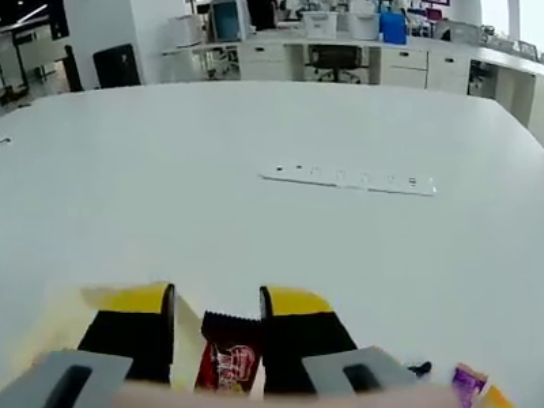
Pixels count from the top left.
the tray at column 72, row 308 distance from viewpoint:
238 mm
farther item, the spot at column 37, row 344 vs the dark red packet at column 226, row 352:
the spot at column 37, row 344
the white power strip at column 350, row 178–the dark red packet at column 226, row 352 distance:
383 mm
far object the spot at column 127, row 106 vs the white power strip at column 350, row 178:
the spot at column 127, row 106
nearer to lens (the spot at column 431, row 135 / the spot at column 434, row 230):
the spot at column 434, row 230
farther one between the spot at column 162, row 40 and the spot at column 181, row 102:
the spot at column 162, row 40
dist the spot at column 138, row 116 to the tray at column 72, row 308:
684 mm
